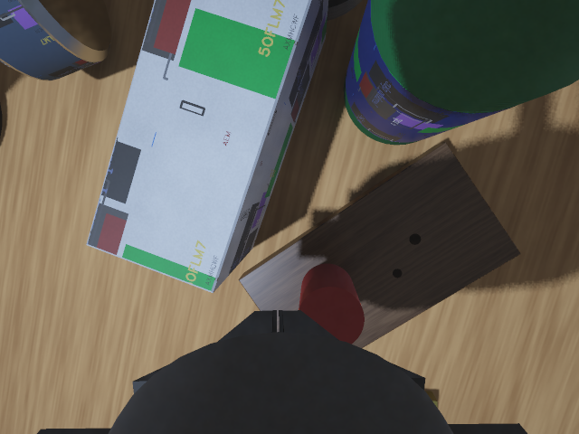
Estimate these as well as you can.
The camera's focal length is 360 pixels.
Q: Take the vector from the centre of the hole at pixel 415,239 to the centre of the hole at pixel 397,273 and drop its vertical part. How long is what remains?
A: 2.0 cm.
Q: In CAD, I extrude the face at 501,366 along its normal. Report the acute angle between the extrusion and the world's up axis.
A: 0 degrees.
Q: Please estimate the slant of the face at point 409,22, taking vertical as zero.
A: 28 degrees.
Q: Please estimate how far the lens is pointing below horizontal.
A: 83 degrees.
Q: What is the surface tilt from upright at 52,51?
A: 16 degrees.
